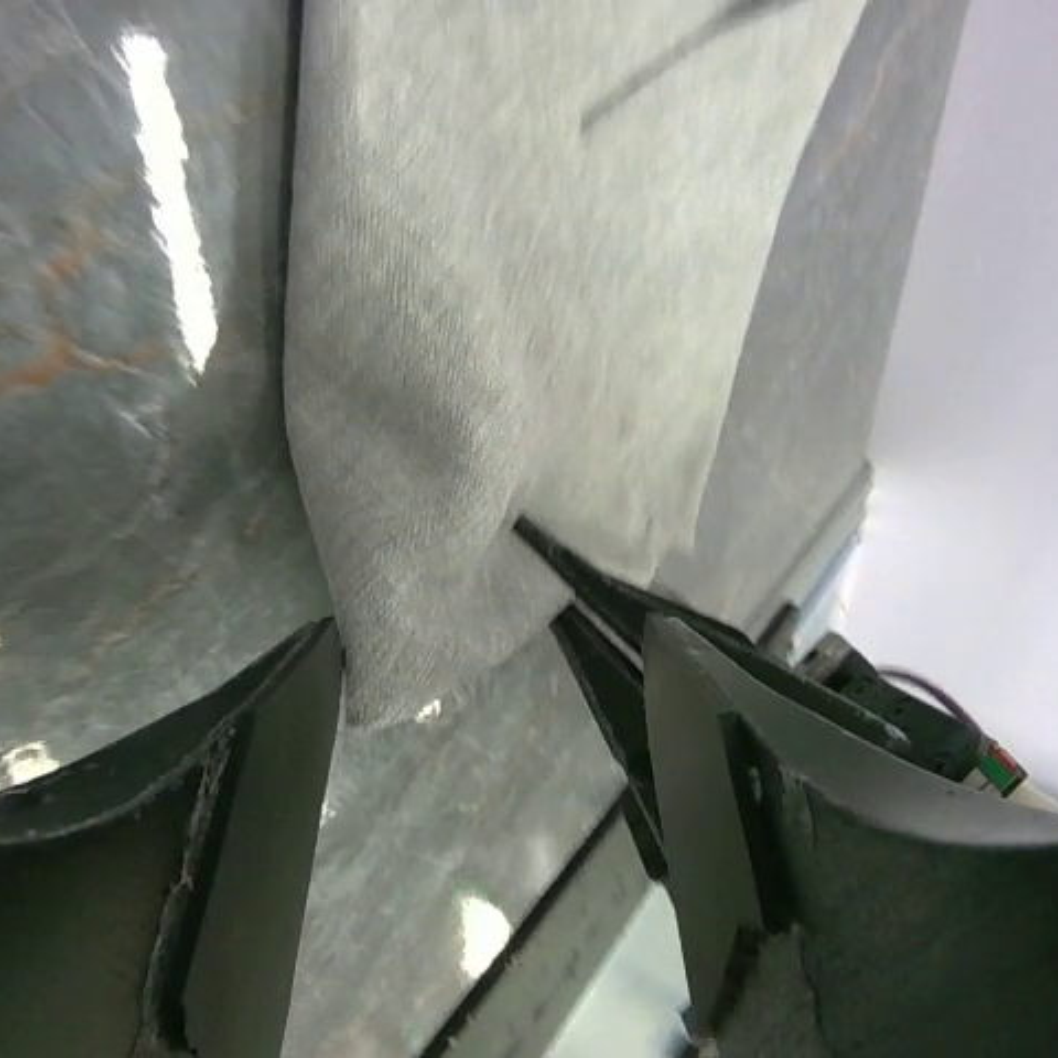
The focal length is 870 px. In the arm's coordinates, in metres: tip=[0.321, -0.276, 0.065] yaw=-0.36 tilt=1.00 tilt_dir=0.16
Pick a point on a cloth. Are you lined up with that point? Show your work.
Cloth: pixel (538, 197)
Where the gripper would land if lowered vertically: (271, 552)
Gap right in the picture ~ 0.090 m
Gap up in the picture ~ 0.064 m
Picture right, in the arm's axes = (cos(yaw), sin(yaw)) = (cos(-0.36), sin(-0.36)) = (0.936, -0.352)
Picture up, in the arm's axes = (-sin(yaw), cos(yaw)) = (0.352, 0.936)
Move = gap right * picture right + gap up * picture up = 0.090 * (0.936, -0.352) + 0.064 * (0.352, 0.936) = (0.107, 0.028) m
Goal = tip + move = (0.321, -0.276) + (0.107, 0.028) = (0.428, -0.248) m
Distance to move = sqrt(0.107**2 + 0.028**2) = 0.111 m
Lined up (within 0.02 m)? 0.111 >= 0.02, so no
